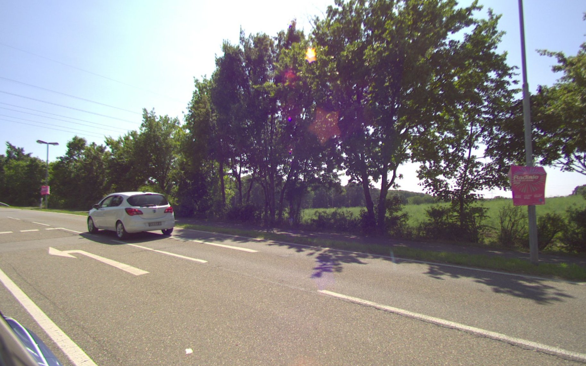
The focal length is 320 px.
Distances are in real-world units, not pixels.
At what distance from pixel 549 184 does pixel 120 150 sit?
101ft

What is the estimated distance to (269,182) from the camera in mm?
20641

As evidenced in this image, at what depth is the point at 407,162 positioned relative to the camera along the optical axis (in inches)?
644

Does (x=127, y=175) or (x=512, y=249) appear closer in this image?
(x=512, y=249)

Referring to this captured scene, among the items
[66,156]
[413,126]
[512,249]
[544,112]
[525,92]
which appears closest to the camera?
[525,92]

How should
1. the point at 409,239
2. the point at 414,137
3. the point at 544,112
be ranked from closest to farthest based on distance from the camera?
the point at 544,112 → the point at 409,239 → the point at 414,137

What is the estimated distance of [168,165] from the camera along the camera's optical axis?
99.0ft

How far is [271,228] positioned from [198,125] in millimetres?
7420

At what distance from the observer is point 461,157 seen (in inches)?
518

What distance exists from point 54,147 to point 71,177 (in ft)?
27.6

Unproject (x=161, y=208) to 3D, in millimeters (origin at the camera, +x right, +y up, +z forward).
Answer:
(-3819, -724, 9216)

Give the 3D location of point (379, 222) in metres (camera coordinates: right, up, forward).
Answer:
(3.70, -1.66, 13.69)

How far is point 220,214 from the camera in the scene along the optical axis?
2101 centimetres

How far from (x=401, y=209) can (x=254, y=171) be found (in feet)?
27.8

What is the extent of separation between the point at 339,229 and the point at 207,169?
37.7ft

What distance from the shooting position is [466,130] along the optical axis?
14.3 metres

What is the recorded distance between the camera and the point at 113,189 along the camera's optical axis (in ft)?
123

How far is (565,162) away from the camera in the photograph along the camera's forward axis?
11.2 metres

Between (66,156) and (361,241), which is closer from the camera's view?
(361,241)

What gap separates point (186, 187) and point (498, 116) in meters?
20.5

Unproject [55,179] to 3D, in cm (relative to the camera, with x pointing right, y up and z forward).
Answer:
(-3241, 44, 4303)

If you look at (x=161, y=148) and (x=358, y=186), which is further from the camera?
(x=161, y=148)

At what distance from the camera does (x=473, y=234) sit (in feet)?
38.5
